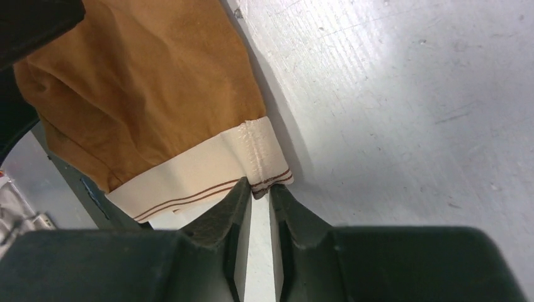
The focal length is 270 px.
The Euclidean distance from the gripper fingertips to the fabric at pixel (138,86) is 4 inches.
